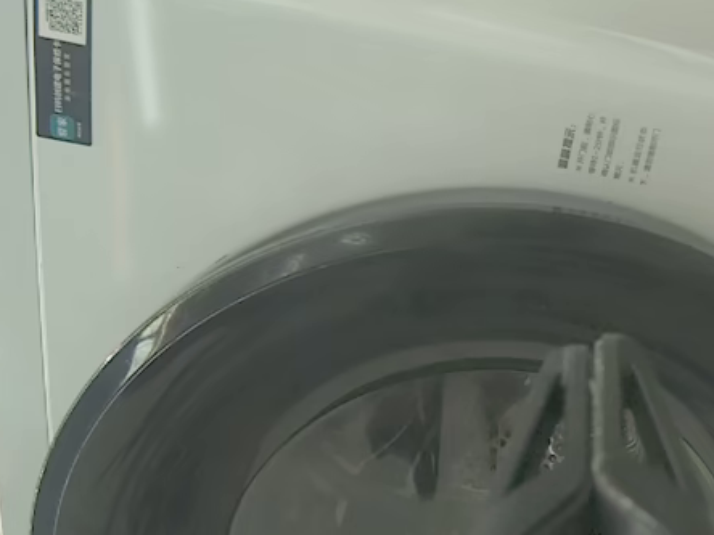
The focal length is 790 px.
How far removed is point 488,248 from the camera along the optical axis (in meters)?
0.331

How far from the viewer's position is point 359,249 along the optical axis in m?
0.340

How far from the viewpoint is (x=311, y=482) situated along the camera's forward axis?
48.7 centimetres

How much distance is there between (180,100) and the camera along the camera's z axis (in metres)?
0.367

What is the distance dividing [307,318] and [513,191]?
4.15 inches

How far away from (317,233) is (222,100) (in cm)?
7.1

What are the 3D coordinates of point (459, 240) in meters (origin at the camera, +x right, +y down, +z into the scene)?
(0.041, -0.012, 0.332)

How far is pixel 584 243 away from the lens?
324 mm

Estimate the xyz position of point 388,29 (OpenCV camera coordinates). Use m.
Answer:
(0.013, -0.100, 0.344)

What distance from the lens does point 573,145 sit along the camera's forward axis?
1.138 feet

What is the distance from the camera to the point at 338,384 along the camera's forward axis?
0.389 meters

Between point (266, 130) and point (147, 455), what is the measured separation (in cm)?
17.1

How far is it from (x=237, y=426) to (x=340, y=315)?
0.310 feet

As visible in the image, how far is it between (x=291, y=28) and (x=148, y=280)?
0.134m

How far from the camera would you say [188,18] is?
0.353 meters

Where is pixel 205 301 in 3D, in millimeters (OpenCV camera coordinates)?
(-62, 15, 365)

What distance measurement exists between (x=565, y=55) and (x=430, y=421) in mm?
240

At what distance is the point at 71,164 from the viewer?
15.11 inches
